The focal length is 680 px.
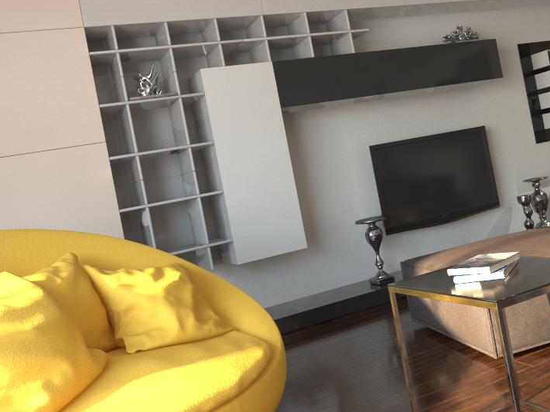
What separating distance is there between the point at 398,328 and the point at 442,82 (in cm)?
317

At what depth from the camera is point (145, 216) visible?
173 inches

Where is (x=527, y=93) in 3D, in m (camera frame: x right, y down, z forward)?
(2.23, -1.00, 5.75)

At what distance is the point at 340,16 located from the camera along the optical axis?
15.9 ft

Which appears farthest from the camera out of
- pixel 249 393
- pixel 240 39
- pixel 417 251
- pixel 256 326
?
pixel 417 251

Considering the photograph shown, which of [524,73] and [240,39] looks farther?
[524,73]

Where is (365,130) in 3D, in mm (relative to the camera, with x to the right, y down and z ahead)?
(700, -588, 5230)

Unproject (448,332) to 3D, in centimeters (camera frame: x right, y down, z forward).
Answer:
(88, 65, 342)

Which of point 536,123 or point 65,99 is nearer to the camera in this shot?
point 65,99

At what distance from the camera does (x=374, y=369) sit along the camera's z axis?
3.30 m

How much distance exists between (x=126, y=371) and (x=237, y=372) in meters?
0.36

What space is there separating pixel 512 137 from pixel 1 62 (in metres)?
3.95

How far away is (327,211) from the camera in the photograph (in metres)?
5.11

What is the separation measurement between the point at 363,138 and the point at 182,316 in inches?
113

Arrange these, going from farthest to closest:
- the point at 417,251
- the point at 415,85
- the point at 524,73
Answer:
the point at 524,73 → the point at 417,251 → the point at 415,85

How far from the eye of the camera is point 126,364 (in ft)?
7.97

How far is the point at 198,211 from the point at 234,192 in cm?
26

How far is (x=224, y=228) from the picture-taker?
461 cm

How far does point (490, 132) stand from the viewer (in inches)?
221

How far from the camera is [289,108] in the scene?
15.5ft

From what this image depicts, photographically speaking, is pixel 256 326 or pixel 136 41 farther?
pixel 136 41

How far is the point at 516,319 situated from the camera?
2.93 meters

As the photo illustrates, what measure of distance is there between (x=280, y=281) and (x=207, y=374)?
2.67 m
